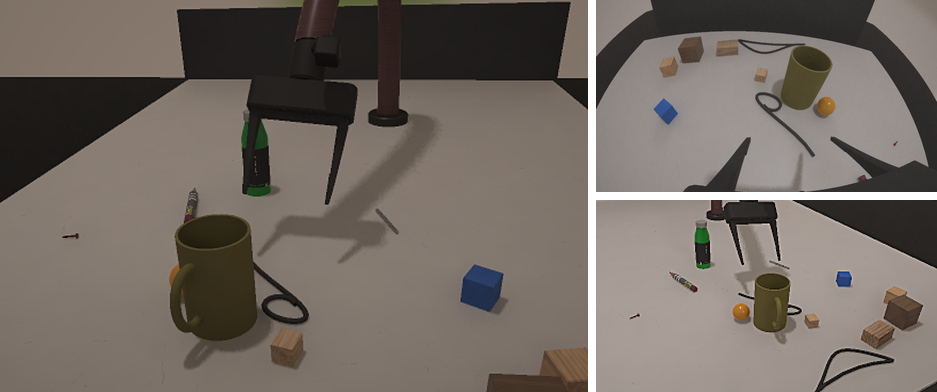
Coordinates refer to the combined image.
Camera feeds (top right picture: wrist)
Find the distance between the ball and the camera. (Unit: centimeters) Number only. 25.7
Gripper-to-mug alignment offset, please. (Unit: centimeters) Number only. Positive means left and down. (-2.9, -7.8)
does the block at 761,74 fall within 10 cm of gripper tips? no
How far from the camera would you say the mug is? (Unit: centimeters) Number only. 21.9
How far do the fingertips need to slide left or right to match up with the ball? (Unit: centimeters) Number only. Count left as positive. -8.6
